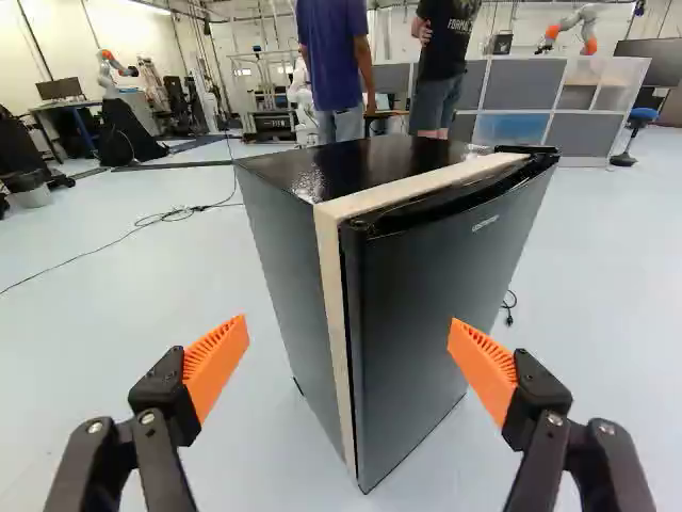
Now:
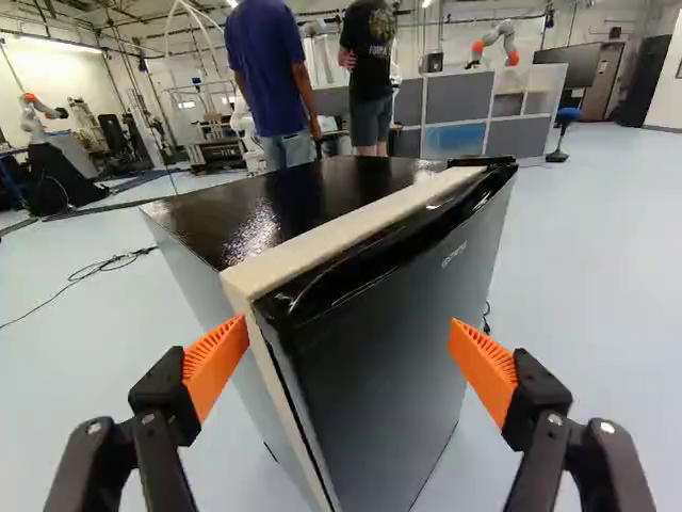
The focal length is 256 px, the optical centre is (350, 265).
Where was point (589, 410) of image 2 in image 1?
[598, 407]
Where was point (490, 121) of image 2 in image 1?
[554, 113]
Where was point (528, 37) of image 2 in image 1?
[611, 25]
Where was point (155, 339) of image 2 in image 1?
[207, 283]
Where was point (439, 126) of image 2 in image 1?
[497, 113]
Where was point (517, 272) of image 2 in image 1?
[552, 273]
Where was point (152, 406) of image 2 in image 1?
on the gripper
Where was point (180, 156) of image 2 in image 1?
[234, 123]
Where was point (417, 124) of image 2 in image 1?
[473, 109]
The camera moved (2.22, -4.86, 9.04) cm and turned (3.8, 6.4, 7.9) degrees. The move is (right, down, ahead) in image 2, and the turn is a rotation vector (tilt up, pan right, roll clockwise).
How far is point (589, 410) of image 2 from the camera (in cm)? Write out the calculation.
Match in image 1: (598, 407)
Lens distortion: too large to triangulate
Depth by eye ~ 82.7 cm
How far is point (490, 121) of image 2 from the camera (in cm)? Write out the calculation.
Match in image 1: (554, 113)
Lens distortion: small
Corrected for the turn = (554, 113) rotated by (-3.8, -6.4, -7.9) degrees = (486, 123)
Shift in x = 486 - 490 = -4 px, too small to triangulate
Depth by eye ~ 329.2 cm
